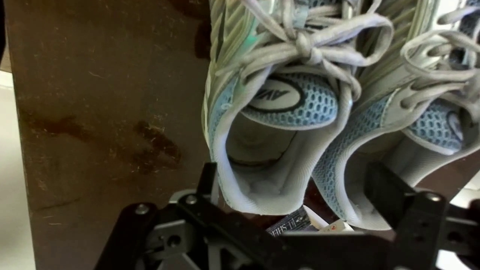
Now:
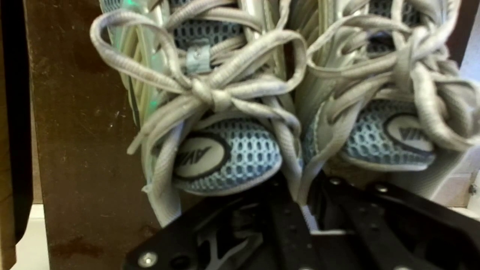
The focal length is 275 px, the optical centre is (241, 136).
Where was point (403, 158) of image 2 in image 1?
moved
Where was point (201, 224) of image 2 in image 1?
on the gripper
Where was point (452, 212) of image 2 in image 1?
on the gripper
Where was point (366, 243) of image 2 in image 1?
on the gripper
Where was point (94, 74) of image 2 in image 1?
out of view
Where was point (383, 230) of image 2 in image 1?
on the gripper
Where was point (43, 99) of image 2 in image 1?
out of view
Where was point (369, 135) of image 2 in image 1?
moved
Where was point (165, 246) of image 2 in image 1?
on the gripper
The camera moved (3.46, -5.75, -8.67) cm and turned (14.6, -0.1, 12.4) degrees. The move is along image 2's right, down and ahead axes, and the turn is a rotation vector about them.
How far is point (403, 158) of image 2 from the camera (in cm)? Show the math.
Same point in image 1: it moved, so can't triangulate
Depth by eye ≈ 10.8 cm
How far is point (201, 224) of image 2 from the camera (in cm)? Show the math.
Same point in image 1: it moves with the camera, so can't triangulate
Depth by eye ≈ 9.8 cm
